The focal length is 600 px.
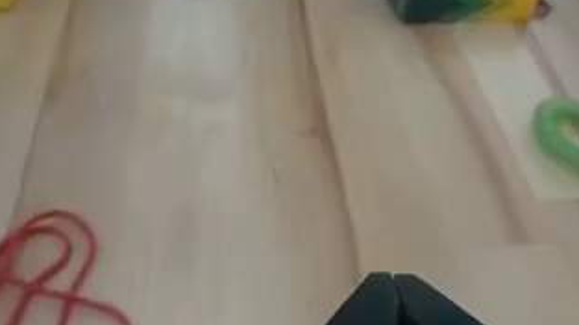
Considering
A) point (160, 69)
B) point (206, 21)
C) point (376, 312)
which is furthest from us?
point (206, 21)

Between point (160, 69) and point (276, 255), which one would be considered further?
point (160, 69)

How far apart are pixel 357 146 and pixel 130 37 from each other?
0.14 m

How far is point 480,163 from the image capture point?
293 mm

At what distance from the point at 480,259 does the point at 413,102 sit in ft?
0.35

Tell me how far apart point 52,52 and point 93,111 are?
0.05 meters

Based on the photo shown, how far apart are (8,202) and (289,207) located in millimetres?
115

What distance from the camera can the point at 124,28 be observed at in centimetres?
34.9

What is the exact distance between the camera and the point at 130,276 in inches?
9.20

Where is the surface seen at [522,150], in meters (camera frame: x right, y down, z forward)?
(0.121, -0.006, 0.302)

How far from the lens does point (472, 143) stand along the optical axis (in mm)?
303

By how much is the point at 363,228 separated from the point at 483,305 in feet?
0.20

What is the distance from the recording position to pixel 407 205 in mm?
269

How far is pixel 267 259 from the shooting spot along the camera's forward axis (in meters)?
0.24

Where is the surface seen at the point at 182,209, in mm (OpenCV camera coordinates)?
(-44, 20, 259)

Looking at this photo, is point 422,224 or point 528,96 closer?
point 422,224

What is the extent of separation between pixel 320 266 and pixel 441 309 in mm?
158

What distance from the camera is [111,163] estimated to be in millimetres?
275

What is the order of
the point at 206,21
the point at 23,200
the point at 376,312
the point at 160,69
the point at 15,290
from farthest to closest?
1. the point at 206,21
2. the point at 160,69
3. the point at 23,200
4. the point at 15,290
5. the point at 376,312

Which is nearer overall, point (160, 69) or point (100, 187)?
point (100, 187)

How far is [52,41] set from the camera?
13.22 inches

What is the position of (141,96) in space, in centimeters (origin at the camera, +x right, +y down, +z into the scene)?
(-7.2, -3.2, 30.9)

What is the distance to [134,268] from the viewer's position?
0.776 ft
